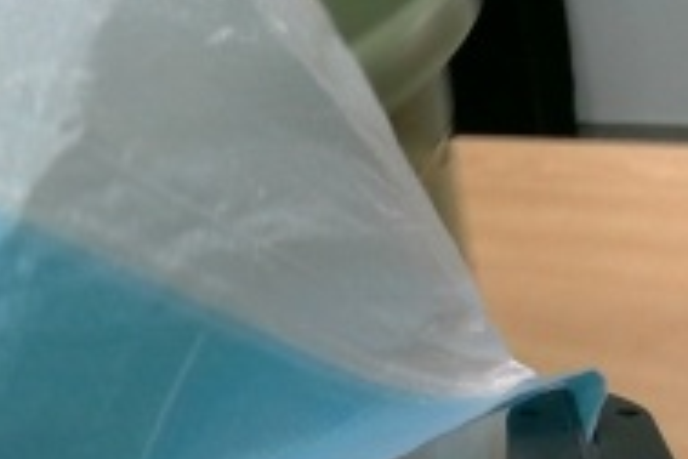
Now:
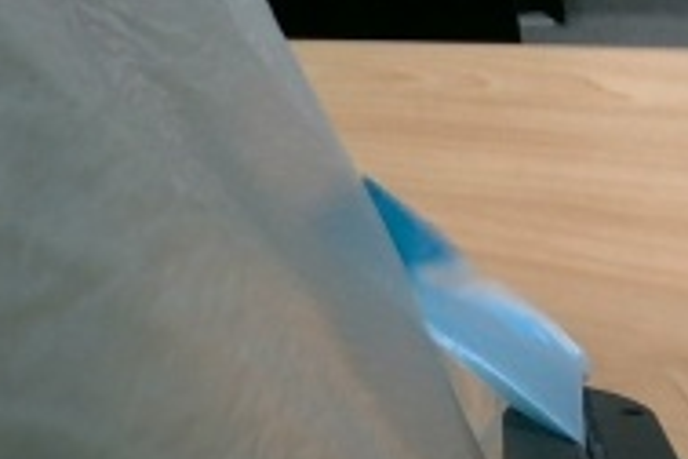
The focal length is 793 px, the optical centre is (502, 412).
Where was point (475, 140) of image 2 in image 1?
[536, 201]
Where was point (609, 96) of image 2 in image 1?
[635, 174]
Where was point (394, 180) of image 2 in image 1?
[474, 225]
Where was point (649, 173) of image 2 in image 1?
[665, 220]
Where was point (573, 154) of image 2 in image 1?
[609, 210]
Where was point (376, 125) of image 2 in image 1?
[460, 192]
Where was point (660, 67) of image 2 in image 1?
[673, 157]
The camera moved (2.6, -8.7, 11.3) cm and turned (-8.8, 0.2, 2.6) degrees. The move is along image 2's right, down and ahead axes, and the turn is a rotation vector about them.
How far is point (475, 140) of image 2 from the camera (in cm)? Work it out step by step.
In image 1: (536, 201)
Lens distortion: small
With the camera's turn undone = (536, 201) rotated by (8.8, -0.2, -2.6) degrees = (522, 63)
Parallax in y = 63 - 140 = -77 px
Pixels from centre = 63 - 412 = -349 px
Depth = (focal length * move down - pixels from centre * move ahead) / parallax = (793 * (-8.7) - (-349) * 11.3) / (-77) = (-6899.1 - (-3943.7)) / (-77) = -2955.4 / (-77) = 38.4 cm
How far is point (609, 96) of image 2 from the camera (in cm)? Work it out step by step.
In image 1: (635, 174)
Lens distortion: small
With the camera's turn undone = (635, 174) rotated by (8.8, -0.2, -2.6) degrees = (626, 28)
Parallax in y = 28 - 96 = -68 px
Pixels from centre = 28 - 412 = -384 px
Depth = (focal length * move down - pixels from centre * move ahead) / parallax = (793 * (-8.7) - (-384) * 11.3) / (-68) = (-6899.1 - (-4339.2)) / (-68) = -2559.9 / (-68) = 37.6 cm
